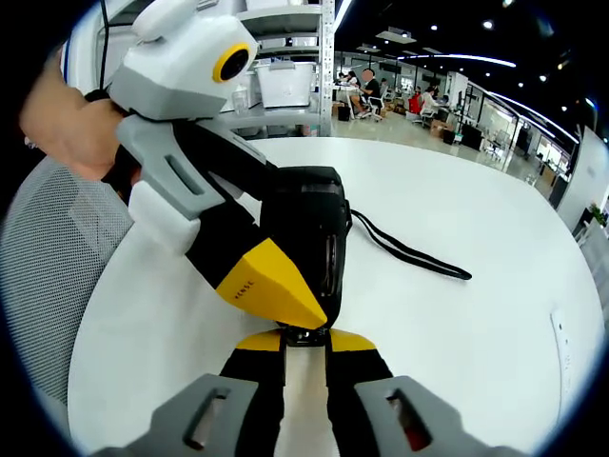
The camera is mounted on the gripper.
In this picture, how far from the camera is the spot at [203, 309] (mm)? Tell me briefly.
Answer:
The z-distance from the camera to the spot at [203, 309] is 135 millimeters.
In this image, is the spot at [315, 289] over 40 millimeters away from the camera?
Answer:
yes
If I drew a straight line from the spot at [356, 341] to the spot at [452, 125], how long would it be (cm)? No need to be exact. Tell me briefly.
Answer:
The distance of the spot at [356, 341] from the spot at [452, 125] is about 509 centimeters.
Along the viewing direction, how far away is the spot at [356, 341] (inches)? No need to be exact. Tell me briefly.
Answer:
Looking through the camera, the spot at [356, 341] is about 3 inches away.
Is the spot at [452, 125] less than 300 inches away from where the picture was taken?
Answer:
yes
